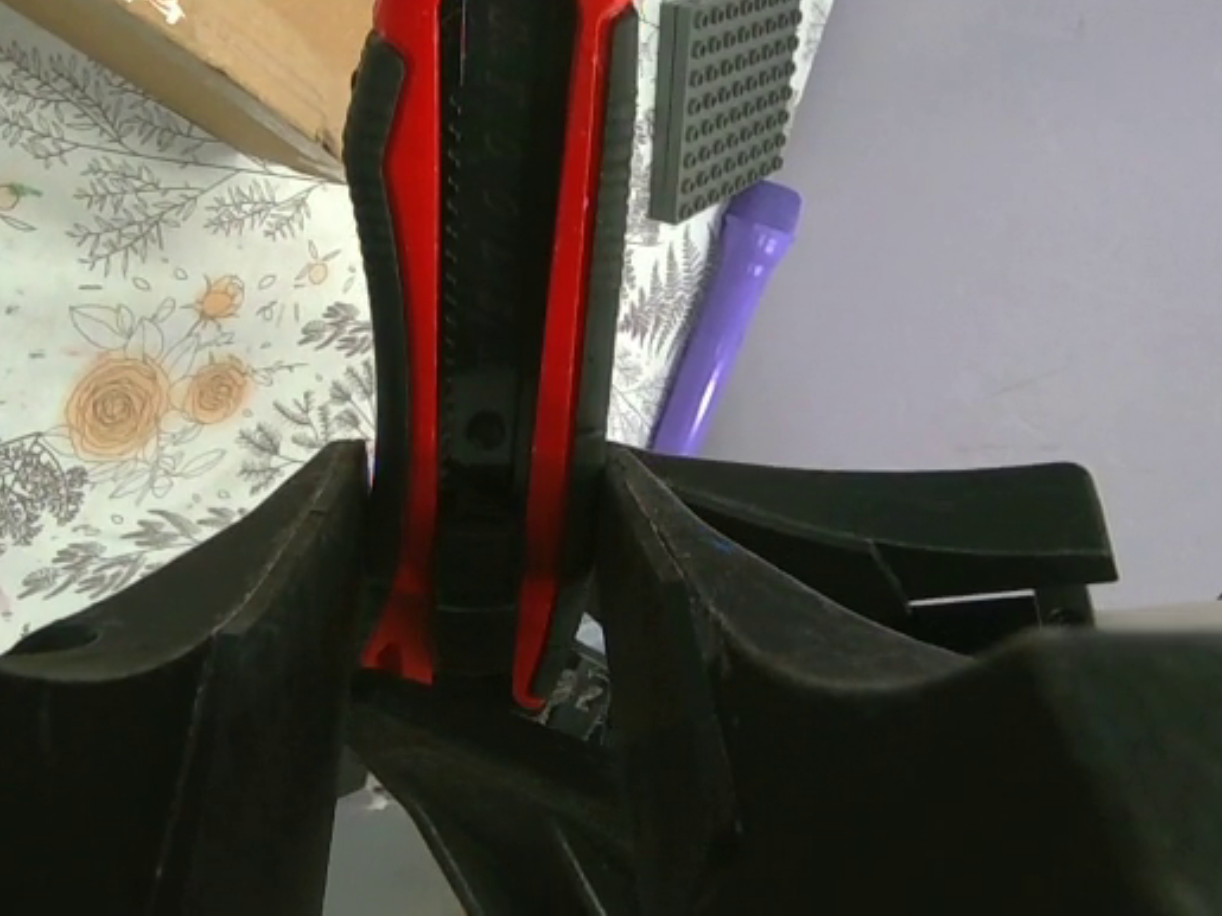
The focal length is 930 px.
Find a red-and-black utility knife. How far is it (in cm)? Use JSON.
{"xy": [489, 131], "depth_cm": 10.2}
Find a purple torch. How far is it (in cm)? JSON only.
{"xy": [758, 226], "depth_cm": 62.3}
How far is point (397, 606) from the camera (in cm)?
8.3
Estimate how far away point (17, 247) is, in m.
0.29
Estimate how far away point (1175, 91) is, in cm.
58.5
